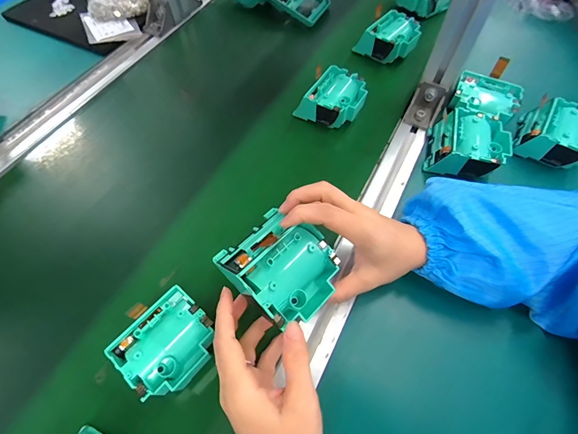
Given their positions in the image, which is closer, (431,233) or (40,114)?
(431,233)

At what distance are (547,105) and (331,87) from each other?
269 mm

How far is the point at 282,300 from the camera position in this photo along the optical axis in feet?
0.786

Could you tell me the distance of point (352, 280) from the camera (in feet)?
0.873

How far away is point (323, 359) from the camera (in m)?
0.284

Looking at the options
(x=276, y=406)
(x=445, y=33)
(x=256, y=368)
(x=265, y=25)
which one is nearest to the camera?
(x=276, y=406)

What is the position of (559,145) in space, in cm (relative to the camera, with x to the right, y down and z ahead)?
(29.9, -7.9, 35.5)

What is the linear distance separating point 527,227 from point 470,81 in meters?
0.235

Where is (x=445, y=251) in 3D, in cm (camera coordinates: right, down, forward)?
(13.3, 2.9, 27.3)

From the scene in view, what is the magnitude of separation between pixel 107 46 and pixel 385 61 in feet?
1.423

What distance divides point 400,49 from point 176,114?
0.421 metres

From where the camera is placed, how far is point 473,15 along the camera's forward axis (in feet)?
1.196

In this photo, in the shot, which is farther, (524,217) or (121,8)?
(121,8)

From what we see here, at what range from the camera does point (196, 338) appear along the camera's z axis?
27.1 centimetres

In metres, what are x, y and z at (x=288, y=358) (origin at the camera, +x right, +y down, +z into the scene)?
(-0.001, 0.096, 0.217)

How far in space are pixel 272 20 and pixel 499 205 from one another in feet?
1.660

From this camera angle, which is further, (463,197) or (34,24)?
(34,24)

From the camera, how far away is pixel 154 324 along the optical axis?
0.271 meters

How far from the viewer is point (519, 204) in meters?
0.273

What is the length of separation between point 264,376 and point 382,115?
1.225 ft

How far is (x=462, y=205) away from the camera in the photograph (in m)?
0.270

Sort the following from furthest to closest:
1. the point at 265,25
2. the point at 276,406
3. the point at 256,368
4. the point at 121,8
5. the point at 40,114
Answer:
the point at 265,25 → the point at 121,8 → the point at 40,114 → the point at 256,368 → the point at 276,406

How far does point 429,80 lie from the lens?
410 millimetres
